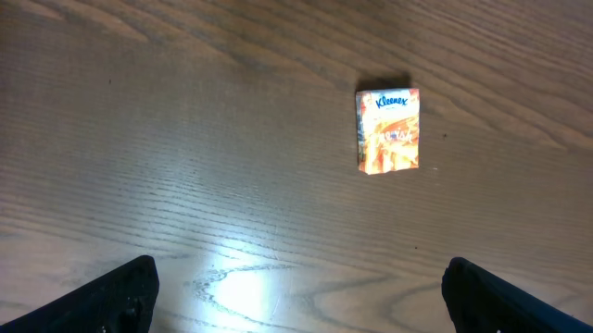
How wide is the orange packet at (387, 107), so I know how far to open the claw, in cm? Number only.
5.6

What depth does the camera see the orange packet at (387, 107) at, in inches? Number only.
10.3

